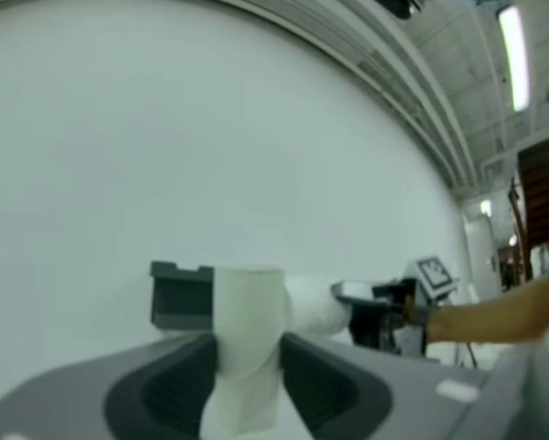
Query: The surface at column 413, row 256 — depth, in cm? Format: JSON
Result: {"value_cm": 83.8}
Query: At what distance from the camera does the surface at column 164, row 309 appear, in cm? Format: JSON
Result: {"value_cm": 24.8}
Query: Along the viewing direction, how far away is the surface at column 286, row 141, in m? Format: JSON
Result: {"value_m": 0.550}
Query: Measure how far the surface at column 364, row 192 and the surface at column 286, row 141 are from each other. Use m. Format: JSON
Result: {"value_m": 0.364}
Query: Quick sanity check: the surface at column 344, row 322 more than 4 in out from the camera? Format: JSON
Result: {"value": true}
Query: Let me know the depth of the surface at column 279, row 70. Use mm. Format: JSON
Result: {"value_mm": 717}
